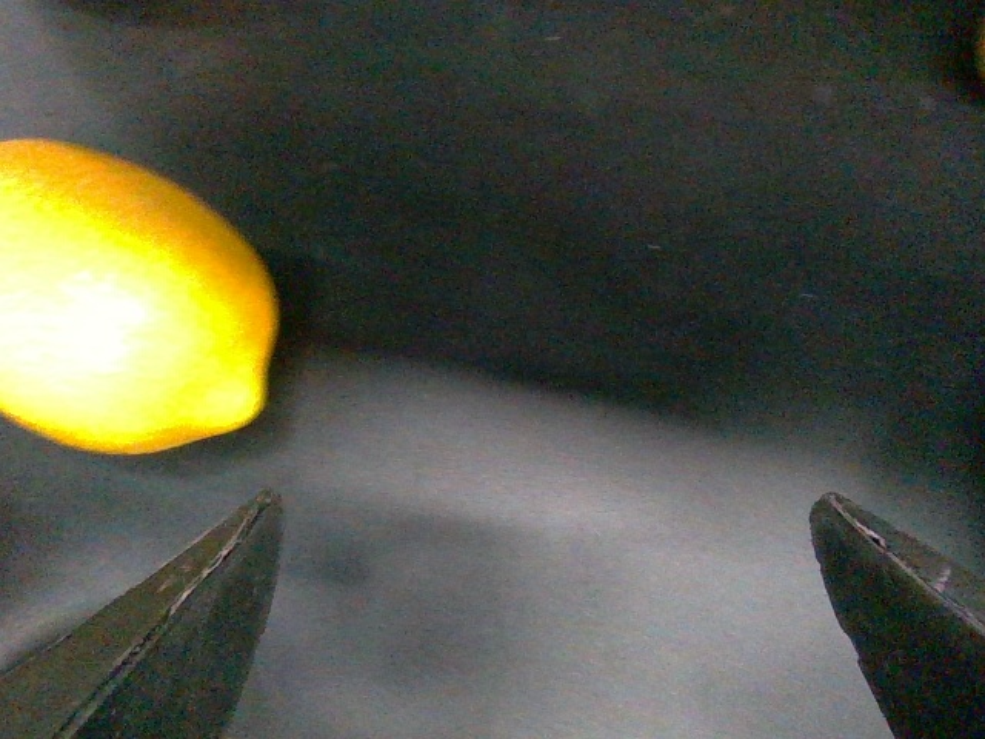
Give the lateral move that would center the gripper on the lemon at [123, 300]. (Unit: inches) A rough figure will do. 3 inches to the left
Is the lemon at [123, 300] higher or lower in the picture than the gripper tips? higher
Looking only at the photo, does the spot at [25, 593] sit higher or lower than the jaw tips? lower
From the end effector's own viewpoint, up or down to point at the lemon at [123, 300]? up
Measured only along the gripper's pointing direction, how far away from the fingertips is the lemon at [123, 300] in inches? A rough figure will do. 2 inches
